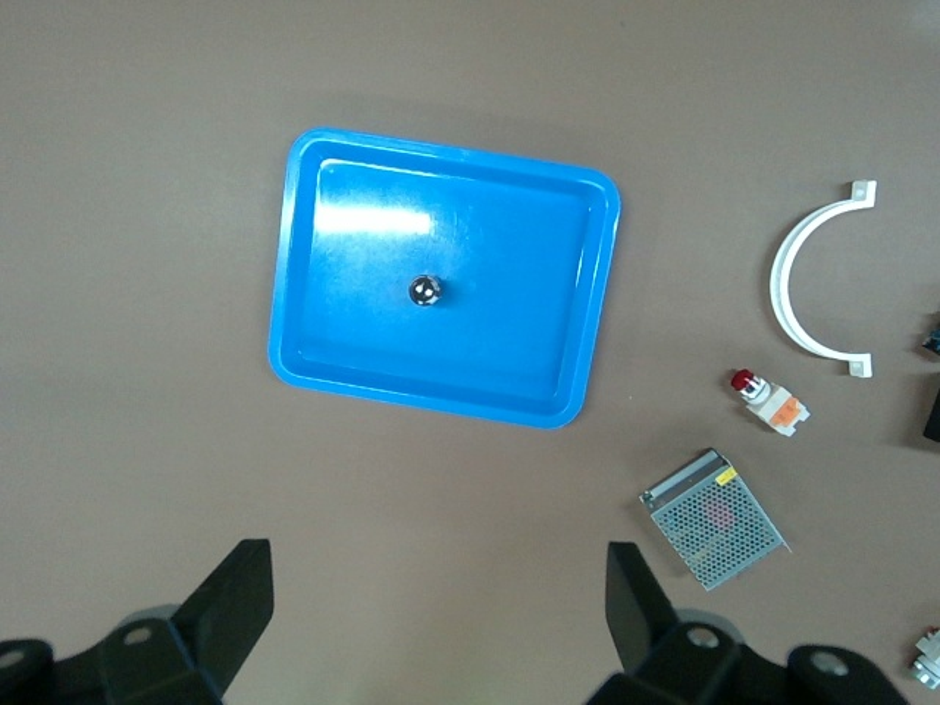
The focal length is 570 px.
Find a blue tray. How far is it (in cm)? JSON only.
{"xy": [300, 353], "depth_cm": 62.0}
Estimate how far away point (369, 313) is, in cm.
61.3
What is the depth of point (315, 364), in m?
0.617
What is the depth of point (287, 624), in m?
0.674
